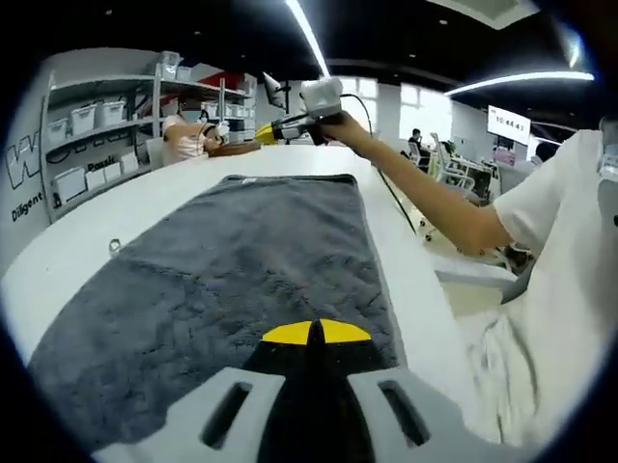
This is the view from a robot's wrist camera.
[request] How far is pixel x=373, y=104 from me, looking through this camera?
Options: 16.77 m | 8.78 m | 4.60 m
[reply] 4.60 m
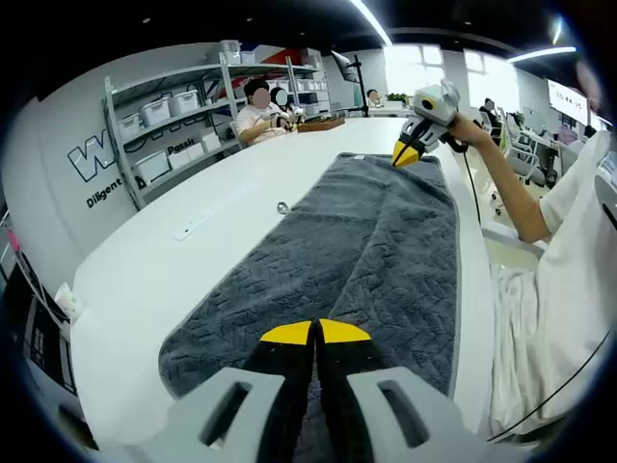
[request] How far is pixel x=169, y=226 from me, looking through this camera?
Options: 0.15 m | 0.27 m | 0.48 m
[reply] 0.48 m
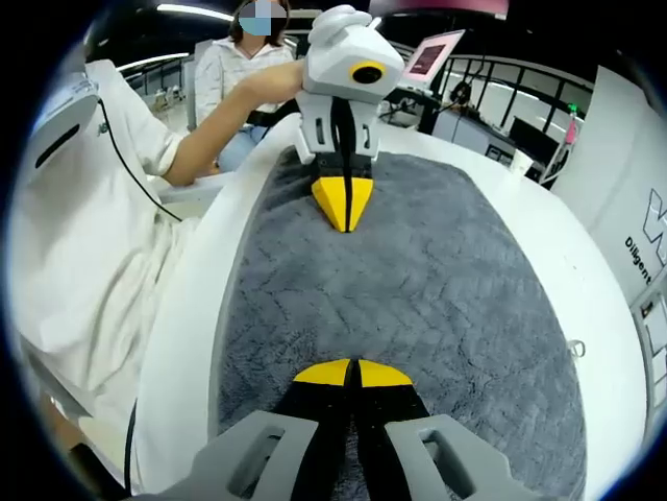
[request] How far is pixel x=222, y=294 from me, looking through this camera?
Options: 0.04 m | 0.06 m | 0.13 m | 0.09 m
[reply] 0.13 m
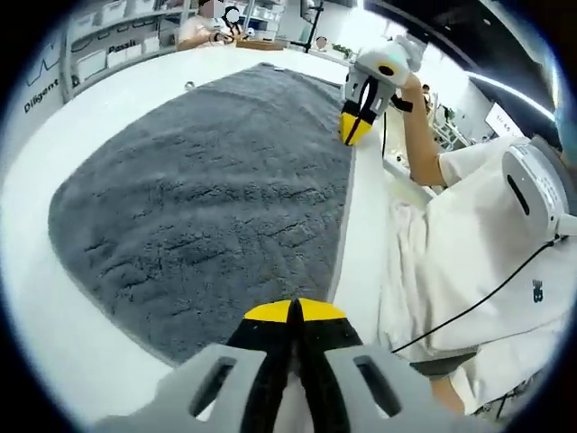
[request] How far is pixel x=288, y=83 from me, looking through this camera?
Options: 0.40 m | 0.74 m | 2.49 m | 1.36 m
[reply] 0.40 m
